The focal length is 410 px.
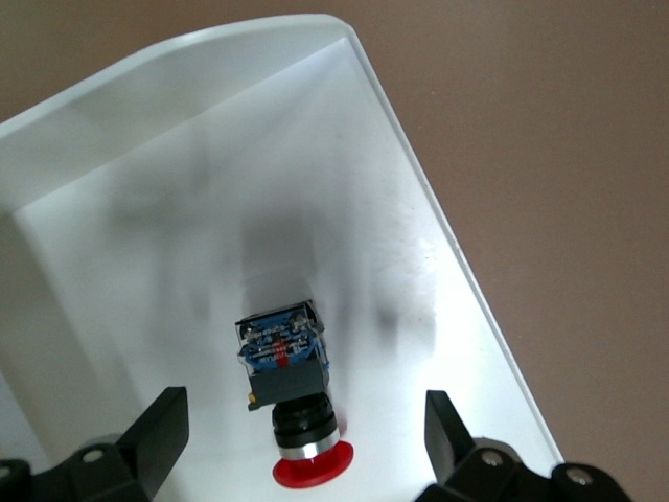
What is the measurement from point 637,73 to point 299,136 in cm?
30.2

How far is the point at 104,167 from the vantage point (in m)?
0.21

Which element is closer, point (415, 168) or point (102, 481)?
point (102, 481)

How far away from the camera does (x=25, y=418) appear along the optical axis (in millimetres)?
217

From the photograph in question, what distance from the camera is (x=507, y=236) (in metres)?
0.34

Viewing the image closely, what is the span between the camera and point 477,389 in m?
0.20

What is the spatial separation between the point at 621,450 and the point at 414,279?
28.3 cm

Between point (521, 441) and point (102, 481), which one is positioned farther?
point (521, 441)

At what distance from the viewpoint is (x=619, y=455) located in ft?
1.10

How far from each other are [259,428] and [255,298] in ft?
0.23

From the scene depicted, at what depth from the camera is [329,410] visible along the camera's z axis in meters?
0.19

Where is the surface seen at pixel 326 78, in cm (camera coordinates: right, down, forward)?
(-0.5, -8.7, 20.2)

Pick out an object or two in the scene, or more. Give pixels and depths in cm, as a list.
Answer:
- button (287,397): 18.1 cm

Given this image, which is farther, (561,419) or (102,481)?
(561,419)

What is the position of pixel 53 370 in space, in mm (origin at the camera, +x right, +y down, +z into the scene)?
(-153, 64, 216)

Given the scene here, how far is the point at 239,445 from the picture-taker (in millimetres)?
212

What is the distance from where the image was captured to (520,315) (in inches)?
13.32

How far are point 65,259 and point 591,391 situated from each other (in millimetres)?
395
